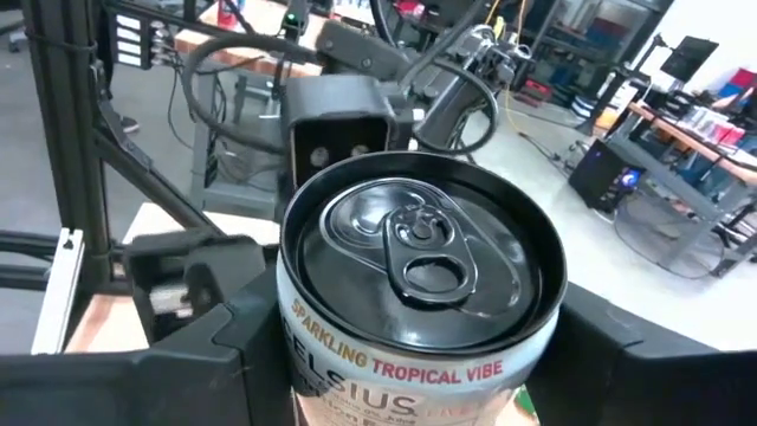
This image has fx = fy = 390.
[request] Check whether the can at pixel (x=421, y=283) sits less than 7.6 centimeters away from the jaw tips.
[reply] yes
